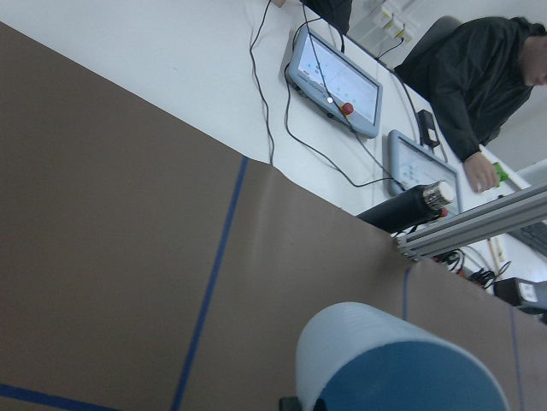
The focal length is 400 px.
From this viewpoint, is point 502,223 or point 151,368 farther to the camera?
point 502,223

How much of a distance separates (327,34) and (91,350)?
1.020m

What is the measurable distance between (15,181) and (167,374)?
0.280 metres

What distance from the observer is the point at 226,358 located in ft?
1.688

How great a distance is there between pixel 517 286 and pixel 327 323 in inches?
45.28

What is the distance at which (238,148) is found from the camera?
0.800 meters

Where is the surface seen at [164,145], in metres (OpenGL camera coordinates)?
(-0.159, 0.091, -0.578)

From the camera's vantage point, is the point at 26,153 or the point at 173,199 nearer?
the point at 26,153

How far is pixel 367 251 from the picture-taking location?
745 millimetres

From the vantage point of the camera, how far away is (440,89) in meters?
1.400

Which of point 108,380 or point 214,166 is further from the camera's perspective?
point 214,166

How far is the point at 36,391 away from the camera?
0.388 meters

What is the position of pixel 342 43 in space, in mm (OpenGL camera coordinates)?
(199, 478, -1155)

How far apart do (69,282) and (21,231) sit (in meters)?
0.075

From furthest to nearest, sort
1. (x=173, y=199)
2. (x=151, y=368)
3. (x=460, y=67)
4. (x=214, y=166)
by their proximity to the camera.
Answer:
(x=460, y=67) → (x=214, y=166) → (x=173, y=199) → (x=151, y=368)

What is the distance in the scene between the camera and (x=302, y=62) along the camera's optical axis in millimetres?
987

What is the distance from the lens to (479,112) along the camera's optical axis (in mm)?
1519

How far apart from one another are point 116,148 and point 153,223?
11.4 cm

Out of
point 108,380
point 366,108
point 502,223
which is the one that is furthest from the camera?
point 366,108

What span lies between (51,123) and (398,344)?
47.9 centimetres

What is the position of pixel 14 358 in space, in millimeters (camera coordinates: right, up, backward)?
(-255, -148, -388)

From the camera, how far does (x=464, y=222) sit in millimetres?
692

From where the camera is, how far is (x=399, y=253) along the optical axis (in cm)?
79.3
